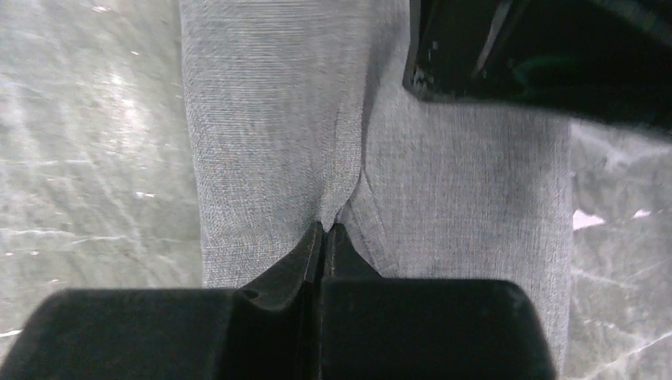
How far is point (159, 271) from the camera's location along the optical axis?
149mm

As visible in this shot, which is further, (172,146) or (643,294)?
(643,294)

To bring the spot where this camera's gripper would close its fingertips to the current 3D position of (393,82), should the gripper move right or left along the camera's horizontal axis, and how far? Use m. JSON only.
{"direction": "right", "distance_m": 0.028}

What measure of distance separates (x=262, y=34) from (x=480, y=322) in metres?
0.142

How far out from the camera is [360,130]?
0.152 m

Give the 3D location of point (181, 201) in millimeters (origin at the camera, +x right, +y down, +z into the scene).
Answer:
(-69, 6, 148)

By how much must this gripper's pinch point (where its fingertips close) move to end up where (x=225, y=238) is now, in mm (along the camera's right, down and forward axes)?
(-45, 3, 1)

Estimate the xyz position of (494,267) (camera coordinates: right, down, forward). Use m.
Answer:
(0.073, 0.038, 0.165)

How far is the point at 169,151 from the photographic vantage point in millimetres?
145

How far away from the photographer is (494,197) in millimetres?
162

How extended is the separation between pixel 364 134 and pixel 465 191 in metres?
0.055

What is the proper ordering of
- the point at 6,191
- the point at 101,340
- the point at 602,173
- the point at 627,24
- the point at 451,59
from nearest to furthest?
the point at 101,340 → the point at 627,24 → the point at 451,59 → the point at 6,191 → the point at 602,173

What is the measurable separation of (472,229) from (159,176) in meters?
0.143

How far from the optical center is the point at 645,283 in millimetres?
194

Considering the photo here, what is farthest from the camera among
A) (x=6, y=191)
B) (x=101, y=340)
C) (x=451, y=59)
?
(x=6, y=191)

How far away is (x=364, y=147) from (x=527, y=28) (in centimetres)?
8.3

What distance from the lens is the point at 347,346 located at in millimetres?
30

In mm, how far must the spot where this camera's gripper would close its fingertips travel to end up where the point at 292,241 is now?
18

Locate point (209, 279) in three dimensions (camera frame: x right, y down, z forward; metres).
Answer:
(-0.059, 0.040, 0.151)

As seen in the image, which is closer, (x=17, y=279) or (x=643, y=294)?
(x=17, y=279)

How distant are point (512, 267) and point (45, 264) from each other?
0.207 metres

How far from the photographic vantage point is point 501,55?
0.301 ft

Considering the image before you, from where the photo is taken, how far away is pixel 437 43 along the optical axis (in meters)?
0.106

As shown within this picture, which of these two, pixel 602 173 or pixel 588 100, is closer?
pixel 588 100

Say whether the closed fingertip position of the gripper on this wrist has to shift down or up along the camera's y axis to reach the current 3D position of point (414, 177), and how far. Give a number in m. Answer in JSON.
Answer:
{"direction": "up", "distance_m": 0.024}

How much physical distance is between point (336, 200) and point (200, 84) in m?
0.075

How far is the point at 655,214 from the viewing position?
0.190m
